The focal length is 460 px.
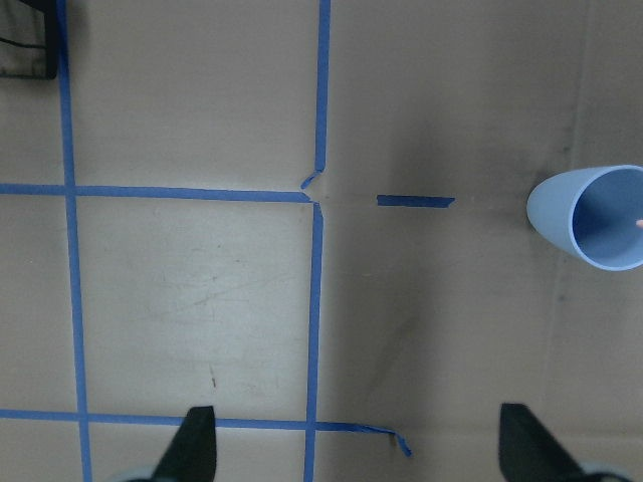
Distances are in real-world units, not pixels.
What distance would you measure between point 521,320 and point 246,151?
318 millimetres

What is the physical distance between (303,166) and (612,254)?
273 millimetres

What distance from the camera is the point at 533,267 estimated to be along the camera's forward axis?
17.93 inches

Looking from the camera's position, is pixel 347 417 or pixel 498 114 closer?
pixel 498 114

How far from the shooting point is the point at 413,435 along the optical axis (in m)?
0.488

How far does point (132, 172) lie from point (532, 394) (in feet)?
1.503

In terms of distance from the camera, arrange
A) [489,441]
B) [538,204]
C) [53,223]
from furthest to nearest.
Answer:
[489,441] → [53,223] → [538,204]

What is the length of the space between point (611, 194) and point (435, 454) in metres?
0.310

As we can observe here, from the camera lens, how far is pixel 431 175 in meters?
0.441

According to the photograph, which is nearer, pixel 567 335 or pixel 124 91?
pixel 124 91

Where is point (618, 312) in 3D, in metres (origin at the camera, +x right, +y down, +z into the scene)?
(0.292, 0.072, 0.463)

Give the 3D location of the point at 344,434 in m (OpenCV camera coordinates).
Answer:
(0.019, 0.204, 0.488)

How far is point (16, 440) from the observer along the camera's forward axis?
1.620 feet

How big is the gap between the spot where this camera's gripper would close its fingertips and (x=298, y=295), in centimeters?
30.5

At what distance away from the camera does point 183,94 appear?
1.412 ft

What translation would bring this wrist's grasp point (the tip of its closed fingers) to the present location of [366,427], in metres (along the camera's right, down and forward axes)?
(0.030, 0.137, 0.326)

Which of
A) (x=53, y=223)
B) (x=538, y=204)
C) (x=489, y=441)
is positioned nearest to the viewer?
(x=538, y=204)

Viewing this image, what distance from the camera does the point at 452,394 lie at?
0.479 metres

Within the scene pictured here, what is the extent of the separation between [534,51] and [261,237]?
0.305 m

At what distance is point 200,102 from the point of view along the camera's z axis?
43.2 cm

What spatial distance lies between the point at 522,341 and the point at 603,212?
0.147 m

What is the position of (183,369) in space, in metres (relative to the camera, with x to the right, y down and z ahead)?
(-0.146, 0.132, 0.478)

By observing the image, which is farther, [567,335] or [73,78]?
[567,335]

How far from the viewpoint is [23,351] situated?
0.476 m

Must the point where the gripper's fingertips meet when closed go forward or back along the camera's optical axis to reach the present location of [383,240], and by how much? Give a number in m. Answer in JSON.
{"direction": "forward", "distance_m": 0.292}

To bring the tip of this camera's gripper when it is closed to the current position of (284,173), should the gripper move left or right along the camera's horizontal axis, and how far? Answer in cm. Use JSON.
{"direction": "left", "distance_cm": 5.1}

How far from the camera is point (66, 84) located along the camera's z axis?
1.410 ft
